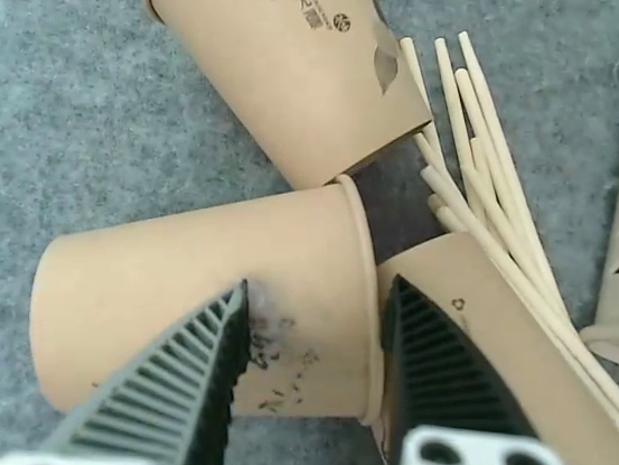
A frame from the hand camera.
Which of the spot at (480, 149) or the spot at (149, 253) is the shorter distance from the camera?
The spot at (149, 253)

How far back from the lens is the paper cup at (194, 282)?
0.133 m

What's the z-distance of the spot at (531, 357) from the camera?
0.131 m

